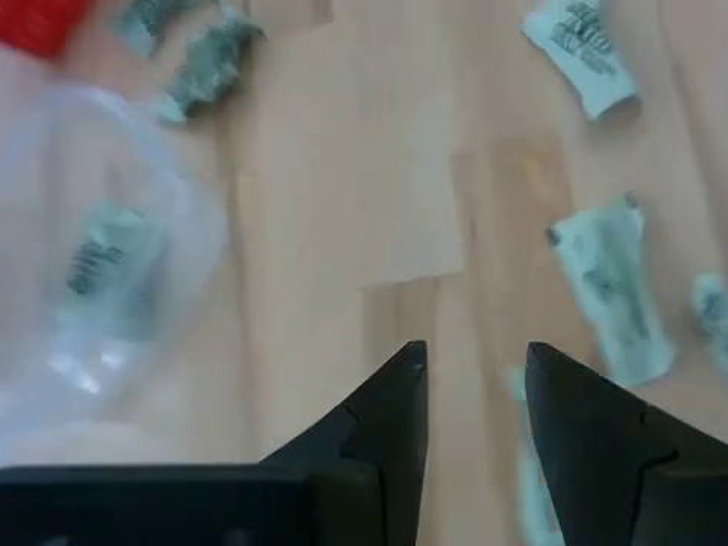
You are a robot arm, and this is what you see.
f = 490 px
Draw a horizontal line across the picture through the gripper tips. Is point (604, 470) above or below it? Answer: Below.
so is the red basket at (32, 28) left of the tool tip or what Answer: Yes.
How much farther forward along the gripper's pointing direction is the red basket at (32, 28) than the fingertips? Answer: 19.1 cm.
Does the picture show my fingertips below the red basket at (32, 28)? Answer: Yes.
